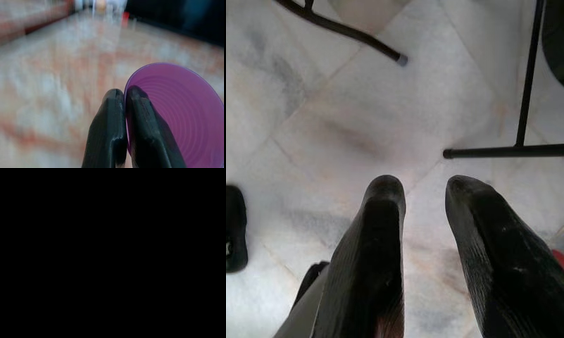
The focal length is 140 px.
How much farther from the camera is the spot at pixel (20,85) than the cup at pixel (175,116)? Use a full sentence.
The range offset of the spot at pixel (20,85) beyond the cup at pixel (175,116) is 14.3 cm.
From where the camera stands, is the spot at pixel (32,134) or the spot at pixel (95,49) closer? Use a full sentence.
In the depth comparison of the spot at pixel (32,134) and the spot at pixel (95,49), the closer one is the spot at pixel (32,134).
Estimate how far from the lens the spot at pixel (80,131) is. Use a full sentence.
The camera is separated from the spot at pixel (80,131) by 22.6 cm.
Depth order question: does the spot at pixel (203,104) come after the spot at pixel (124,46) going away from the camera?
No.
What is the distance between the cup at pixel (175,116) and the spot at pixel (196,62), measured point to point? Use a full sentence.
A string stretched from the cup at pixel (175,116) to the spot at pixel (196,62) would measure 50.7 cm.
